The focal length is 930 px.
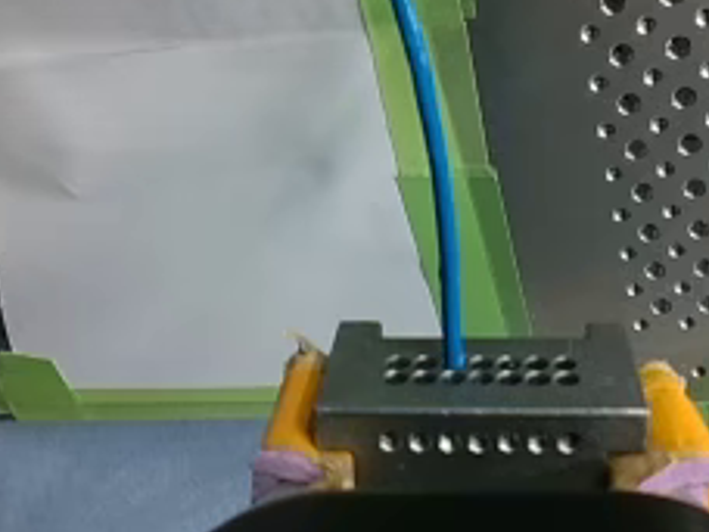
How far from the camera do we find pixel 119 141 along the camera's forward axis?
1.448 ft

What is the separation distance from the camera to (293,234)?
43.2cm

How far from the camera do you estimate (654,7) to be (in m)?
0.31

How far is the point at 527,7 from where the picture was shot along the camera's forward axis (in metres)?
0.33

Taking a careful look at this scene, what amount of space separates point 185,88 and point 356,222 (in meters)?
0.09

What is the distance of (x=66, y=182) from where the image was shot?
1.559 ft

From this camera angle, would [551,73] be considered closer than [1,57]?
Yes

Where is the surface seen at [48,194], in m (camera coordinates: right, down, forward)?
(-0.150, -0.036, 0.488)

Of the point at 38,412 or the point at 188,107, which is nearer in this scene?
the point at 188,107

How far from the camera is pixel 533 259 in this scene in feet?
1.30

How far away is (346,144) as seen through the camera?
38.8cm

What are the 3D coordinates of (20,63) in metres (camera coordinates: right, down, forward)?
(-0.148, -0.091, 0.441)

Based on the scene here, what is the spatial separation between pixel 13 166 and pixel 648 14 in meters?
0.32

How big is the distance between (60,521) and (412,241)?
0.38 metres

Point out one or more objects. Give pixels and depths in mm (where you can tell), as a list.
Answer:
- green tape (483, 228): 393 mm
- blue cable (421, 88)
- connector (483, 393)

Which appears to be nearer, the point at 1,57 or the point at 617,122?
the point at 617,122

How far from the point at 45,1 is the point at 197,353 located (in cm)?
19.2

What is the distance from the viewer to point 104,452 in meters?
0.63
